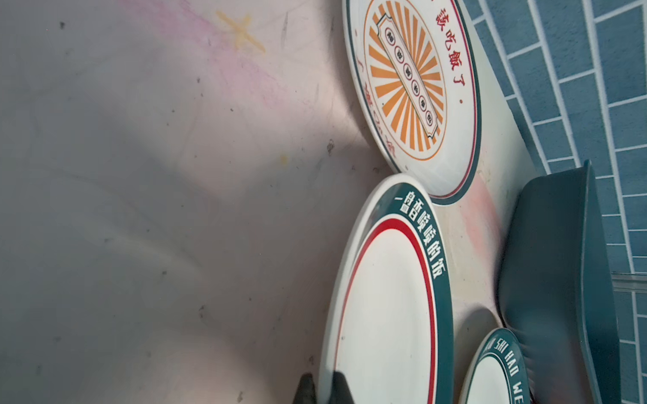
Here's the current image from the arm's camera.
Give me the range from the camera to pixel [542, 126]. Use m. Maybe 0.450 m.
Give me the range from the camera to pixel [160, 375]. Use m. Maybe 0.095 m.
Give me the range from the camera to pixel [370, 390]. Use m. Maybe 0.153 m.
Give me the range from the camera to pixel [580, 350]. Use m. Maybe 0.252 m.
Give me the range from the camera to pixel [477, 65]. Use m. Maybe 0.336 m.
